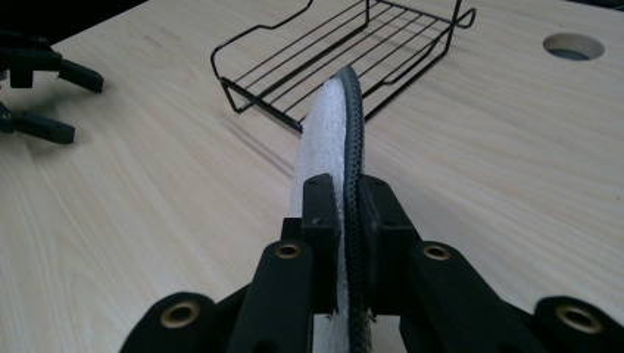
Compute the depth of the spot at x=421, y=333 in camera coordinates. Report lengths in mm. Use a full sentence.

The depth of the spot at x=421, y=333 is 62 mm.

Could you estimate how far the rack seen at x=346, y=50 is from the camera? Report lengths in mm. Use a full sentence.

Seen from the camera, the rack seen at x=346, y=50 lies at a depth of 352 mm.

Please tell me the depth of the spot at x=161, y=212 as seen from the camera. Report lengths in mm. Use a full sentence.

In this image, the depth of the spot at x=161, y=212 is roughly 253 mm.

